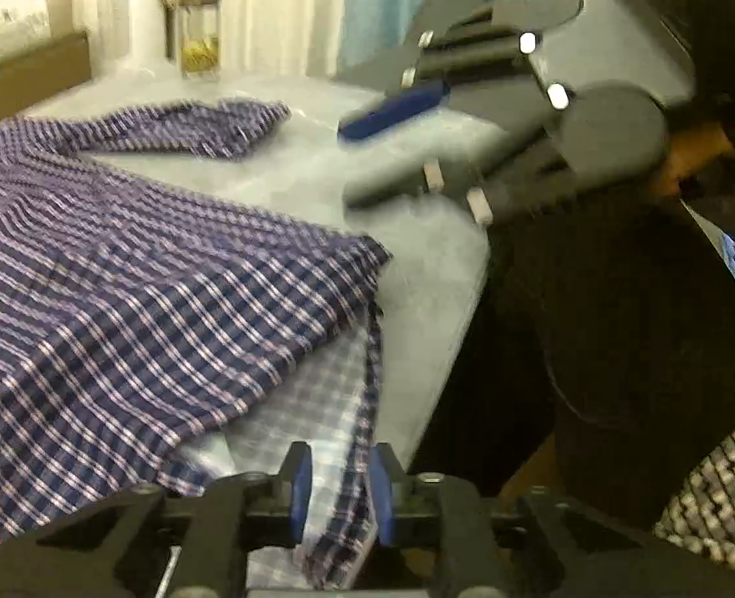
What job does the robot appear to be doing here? Folding or handling a garment
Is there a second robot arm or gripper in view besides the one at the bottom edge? Yes, at the upper right
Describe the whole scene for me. A dark blue and white checked garment is spread over a pale tabletop, with part of it hanging over the edge. Dark gripper fingers with blue pads show at the bottom, and another robot gripper reaches in from the upper right. Behind the table are pale curtains, a brown box-like object and a clear container with something yellow in it.
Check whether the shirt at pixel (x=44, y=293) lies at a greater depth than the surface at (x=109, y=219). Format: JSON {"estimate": false}
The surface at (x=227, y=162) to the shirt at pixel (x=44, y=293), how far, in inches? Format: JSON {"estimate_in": 8}
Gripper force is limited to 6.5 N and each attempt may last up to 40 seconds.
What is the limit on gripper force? The gripper force is limited to 6.5 N.
